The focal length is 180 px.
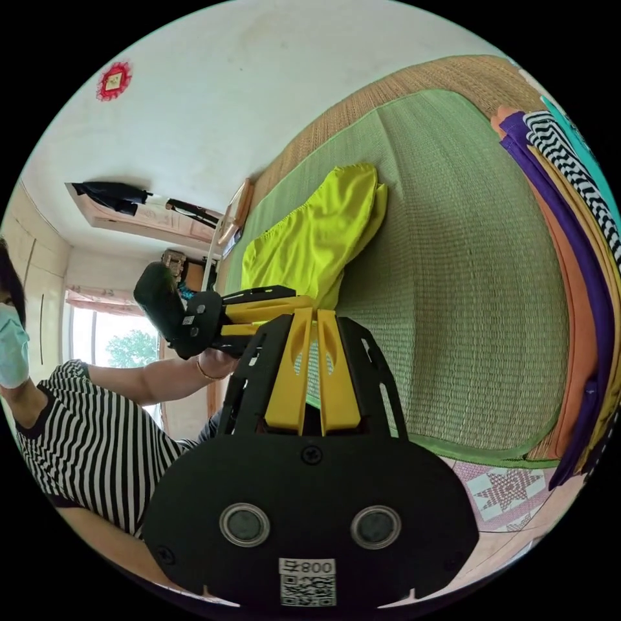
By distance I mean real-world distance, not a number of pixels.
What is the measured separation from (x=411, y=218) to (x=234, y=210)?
44.79 inches

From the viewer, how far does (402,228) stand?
258 mm

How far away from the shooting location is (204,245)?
2210 mm

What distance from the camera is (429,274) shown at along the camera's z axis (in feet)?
0.732

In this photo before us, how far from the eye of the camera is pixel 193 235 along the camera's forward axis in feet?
6.483

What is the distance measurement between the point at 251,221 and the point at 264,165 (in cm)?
42.5

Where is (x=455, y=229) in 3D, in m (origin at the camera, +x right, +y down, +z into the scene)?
(0.204, -0.124, 0.193)

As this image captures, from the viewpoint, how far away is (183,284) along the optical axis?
7.771 feet

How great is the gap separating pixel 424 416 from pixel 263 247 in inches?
27.49

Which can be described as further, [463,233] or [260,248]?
[260,248]

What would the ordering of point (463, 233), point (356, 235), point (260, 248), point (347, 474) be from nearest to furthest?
point (347, 474), point (463, 233), point (356, 235), point (260, 248)

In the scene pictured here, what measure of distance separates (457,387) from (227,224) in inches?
55.81

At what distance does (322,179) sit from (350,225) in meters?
0.285

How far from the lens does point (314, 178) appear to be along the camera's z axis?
48.7cm

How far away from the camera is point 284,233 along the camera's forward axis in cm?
54.5

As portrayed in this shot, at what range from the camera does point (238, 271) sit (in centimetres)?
89.5

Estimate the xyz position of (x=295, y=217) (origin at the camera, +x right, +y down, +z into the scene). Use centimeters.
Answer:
(-4.9, -30.4, 50.6)

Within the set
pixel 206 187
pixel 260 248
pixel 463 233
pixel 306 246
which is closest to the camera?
pixel 463 233

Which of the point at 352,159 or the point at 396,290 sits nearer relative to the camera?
the point at 396,290

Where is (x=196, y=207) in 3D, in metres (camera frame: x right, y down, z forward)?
(-1.039, -0.984, 1.268)

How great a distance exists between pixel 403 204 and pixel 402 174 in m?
0.076

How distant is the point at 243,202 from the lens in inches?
36.50
